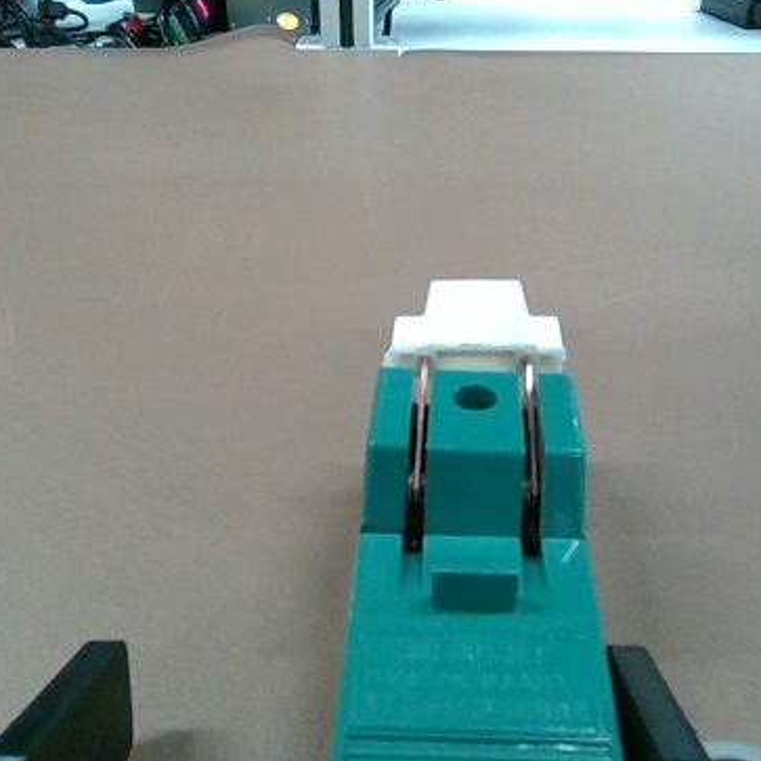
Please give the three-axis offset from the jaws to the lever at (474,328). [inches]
right by 0.9 inches, up by 2.9 inches, forward by 0.9 inches
